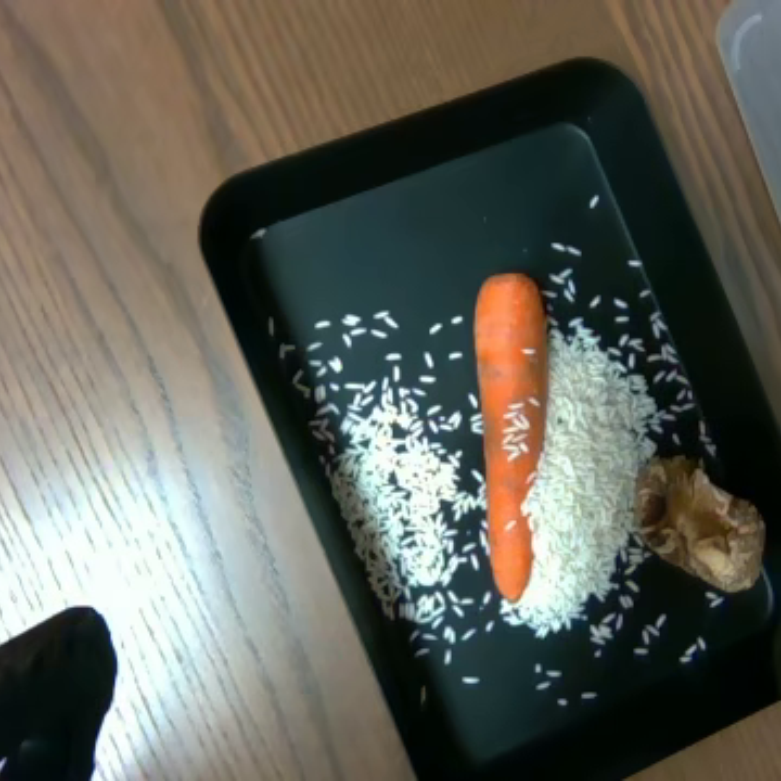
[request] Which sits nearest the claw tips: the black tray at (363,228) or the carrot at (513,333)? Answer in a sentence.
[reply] Of the black tray and the carrot, the one closer to the gripper's fingertips is the carrot.
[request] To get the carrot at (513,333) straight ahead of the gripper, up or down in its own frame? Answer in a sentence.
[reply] To aim directly at the carrot at (513,333), the end effector must shift, in its own frame, down.
